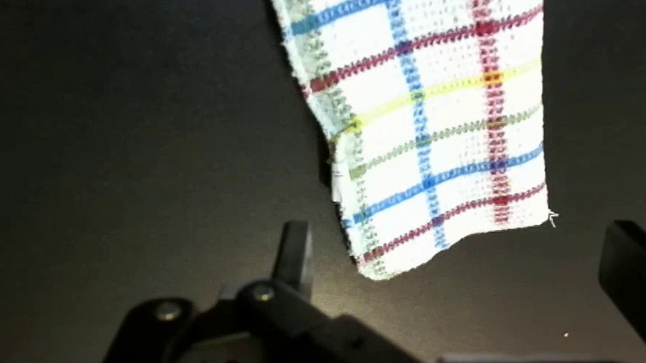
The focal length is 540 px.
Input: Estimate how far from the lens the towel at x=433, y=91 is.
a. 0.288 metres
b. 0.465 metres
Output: a
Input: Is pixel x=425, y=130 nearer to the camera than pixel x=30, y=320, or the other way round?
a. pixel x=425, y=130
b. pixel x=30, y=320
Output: b
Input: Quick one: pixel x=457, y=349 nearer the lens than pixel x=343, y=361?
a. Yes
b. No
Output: b
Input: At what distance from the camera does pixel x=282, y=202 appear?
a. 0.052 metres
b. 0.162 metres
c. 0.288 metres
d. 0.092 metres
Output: c
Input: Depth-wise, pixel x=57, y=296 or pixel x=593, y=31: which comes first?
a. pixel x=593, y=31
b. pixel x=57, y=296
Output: b
